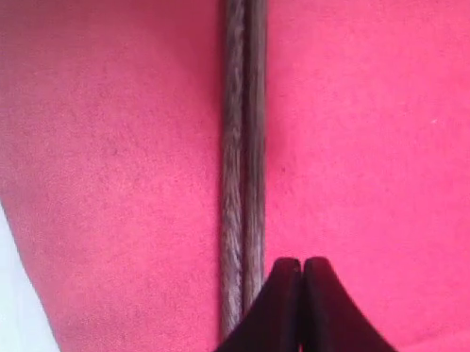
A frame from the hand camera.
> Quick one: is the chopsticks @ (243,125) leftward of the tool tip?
Yes.
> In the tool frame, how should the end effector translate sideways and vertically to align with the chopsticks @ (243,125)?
The gripper should go 17 millimeters to the left and 31 millimeters up.
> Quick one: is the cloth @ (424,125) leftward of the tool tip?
No.
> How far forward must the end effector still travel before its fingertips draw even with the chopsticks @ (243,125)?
The chopsticks @ (243,125): 43 millimeters.
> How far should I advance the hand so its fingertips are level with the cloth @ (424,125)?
Still 51 millimeters.
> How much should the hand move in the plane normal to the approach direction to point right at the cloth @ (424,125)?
To line the gripper up with the cloth @ (424,125) in its own frame, it should move 44 millimeters to the right and 29 millimeters up.
